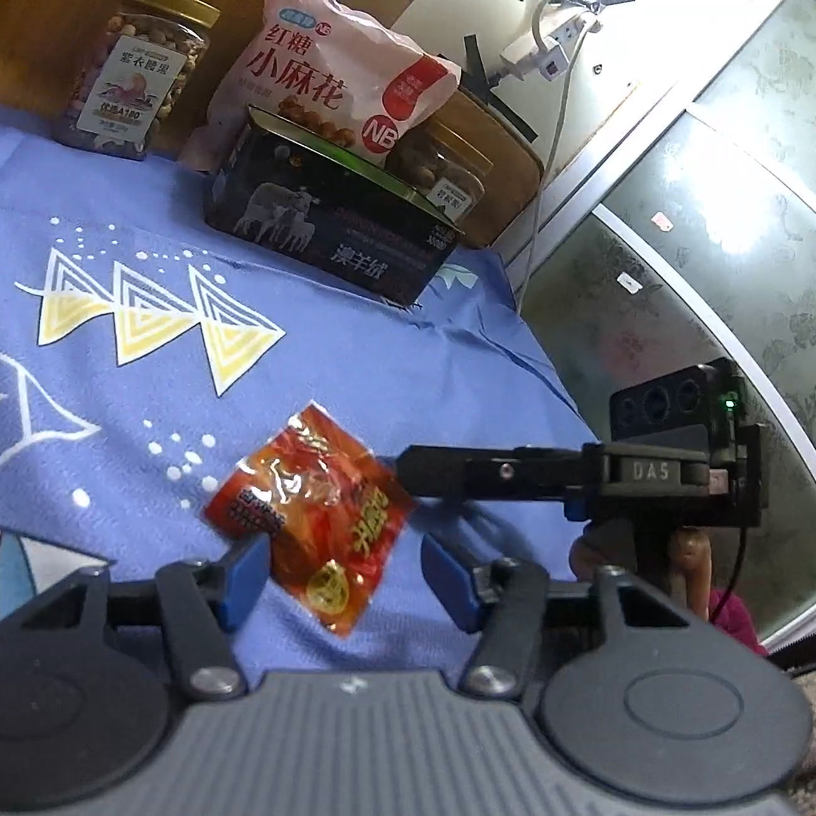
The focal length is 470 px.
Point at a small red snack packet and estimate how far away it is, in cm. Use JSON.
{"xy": [316, 508], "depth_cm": 17.2}
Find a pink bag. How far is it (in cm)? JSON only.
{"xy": [336, 82], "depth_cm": 35.4}
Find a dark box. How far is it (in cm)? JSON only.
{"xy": [336, 225], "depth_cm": 33.9}
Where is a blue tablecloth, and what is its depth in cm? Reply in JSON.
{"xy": [27, 208], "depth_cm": 18.7}
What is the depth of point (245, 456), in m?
0.18
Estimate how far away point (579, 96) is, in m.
0.53
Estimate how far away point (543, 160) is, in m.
0.62
